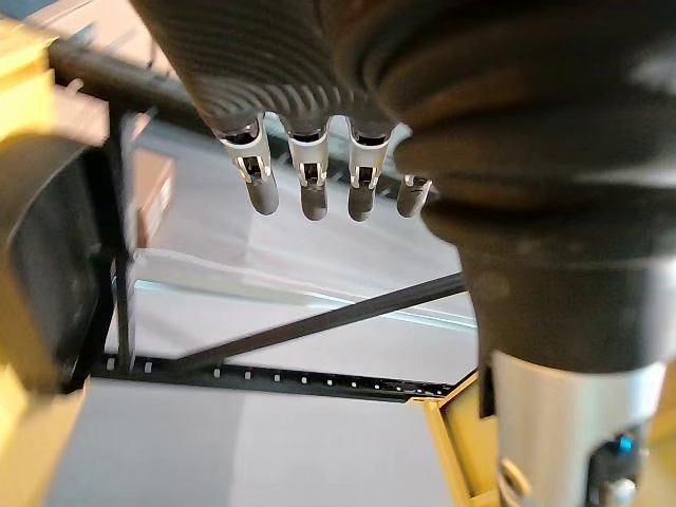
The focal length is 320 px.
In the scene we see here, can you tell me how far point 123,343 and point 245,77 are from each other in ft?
1.836

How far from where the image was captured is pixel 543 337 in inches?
2.10

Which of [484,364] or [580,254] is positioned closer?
[580,254]

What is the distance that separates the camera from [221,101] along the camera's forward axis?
0.085m

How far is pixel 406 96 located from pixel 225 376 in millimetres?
652

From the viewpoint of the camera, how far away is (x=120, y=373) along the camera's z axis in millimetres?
546

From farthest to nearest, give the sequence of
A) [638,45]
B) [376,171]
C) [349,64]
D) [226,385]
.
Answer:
[226,385], [376,171], [349,64], [638,45]

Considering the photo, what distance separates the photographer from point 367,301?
1.430ft

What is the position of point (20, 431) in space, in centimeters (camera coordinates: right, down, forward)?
(-32.5, 16.6, 31.7)

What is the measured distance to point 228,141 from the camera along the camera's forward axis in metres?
0.124

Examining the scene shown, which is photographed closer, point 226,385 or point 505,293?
point 505,293

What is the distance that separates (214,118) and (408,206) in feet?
0.343

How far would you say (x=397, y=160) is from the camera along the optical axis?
7.0cm

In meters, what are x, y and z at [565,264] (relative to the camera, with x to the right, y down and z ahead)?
(0.033, 0.000, 0.048)

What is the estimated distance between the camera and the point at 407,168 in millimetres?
68

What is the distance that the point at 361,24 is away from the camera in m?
0.054

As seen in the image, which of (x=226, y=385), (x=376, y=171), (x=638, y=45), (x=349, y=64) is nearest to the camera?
(x=638, y=45)

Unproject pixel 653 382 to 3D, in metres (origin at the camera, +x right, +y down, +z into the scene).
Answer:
(0.050, 0.019, 0.051)

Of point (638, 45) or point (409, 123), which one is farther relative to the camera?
point (409, 123)

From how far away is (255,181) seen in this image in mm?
161

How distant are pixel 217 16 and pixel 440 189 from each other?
0.179 feet

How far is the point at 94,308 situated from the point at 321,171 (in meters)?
0.417
